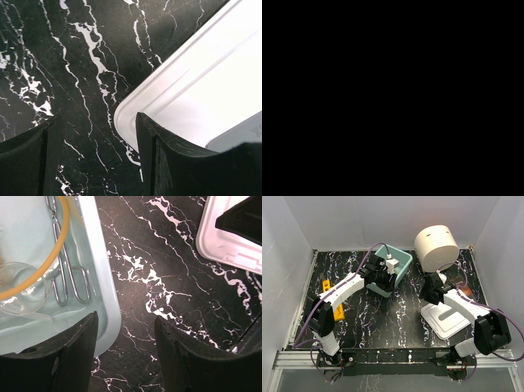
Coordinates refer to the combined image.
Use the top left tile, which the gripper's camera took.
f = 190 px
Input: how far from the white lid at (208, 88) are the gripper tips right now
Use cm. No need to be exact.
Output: 11
